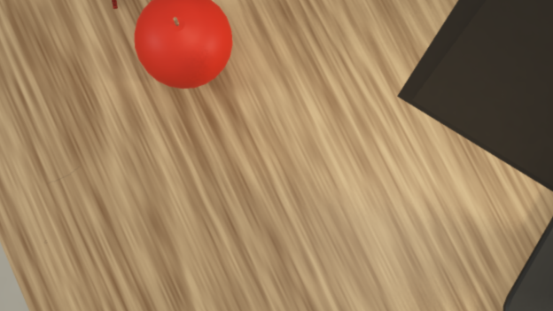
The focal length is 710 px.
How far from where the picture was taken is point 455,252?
524 millimetres

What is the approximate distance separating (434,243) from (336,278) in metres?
0.078

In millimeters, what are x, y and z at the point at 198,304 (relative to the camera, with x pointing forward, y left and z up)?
(519, 57, -109)

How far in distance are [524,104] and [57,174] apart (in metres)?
0.346

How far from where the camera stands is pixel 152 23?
0.492 m

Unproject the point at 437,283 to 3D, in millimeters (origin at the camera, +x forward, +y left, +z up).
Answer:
(521, -119, -94)

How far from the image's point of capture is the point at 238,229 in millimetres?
528

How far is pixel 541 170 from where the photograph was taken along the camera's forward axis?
0.409 m

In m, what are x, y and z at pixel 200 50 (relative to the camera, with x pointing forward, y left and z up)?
(0.491, 0.052, 0.071)

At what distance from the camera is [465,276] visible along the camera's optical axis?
52.1 centimetres

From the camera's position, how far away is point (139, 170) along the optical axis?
1.760ft

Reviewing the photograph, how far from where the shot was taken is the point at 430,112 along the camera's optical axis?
1.419 feet

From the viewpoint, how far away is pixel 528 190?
53.2cm

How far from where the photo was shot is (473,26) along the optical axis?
0.301 m
